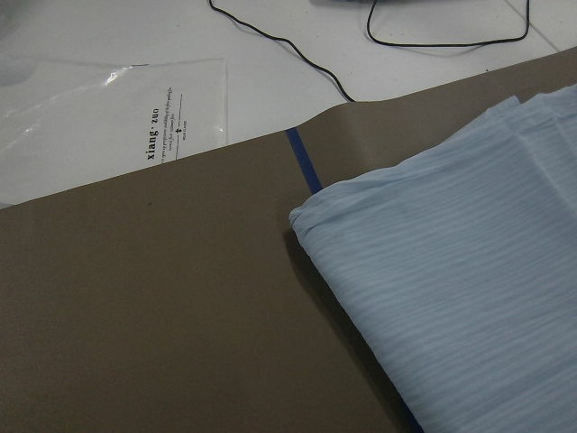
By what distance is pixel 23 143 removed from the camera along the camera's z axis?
50.1 cm

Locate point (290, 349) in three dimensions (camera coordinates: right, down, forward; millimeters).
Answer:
(1, 88, 282)

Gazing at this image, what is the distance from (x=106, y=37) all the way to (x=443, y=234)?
596mm

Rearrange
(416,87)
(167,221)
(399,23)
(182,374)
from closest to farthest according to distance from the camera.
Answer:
(182,374) < (167,221) < (416,87) < (399,23)

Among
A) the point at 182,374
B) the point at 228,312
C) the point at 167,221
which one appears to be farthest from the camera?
the point at 167,221

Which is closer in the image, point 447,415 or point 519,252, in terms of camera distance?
point 447,415

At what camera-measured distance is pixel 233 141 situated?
52.0 centimetres

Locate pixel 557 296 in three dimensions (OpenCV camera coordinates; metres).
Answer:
(0.180, 0.052, 0.279)

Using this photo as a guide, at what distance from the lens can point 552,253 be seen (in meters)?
0.298

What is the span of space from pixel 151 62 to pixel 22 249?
14.50 inches

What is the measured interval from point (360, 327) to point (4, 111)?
20.18 inches

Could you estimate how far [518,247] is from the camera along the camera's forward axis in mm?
302

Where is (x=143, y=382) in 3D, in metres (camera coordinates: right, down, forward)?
(-0.096, 0.108, 0.276)

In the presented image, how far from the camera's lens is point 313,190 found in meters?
0.349

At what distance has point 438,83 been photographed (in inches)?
21.69

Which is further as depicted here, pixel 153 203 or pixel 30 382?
pixel 153 203

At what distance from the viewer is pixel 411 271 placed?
0.961ft

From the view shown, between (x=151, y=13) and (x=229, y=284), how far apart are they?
1.811 feet

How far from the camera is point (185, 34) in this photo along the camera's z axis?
0.637 m

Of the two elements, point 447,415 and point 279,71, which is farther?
point 279,71

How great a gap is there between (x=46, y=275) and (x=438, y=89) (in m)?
0.376

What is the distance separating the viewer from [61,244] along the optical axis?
0.336 metres

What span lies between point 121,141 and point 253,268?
11.97 inches
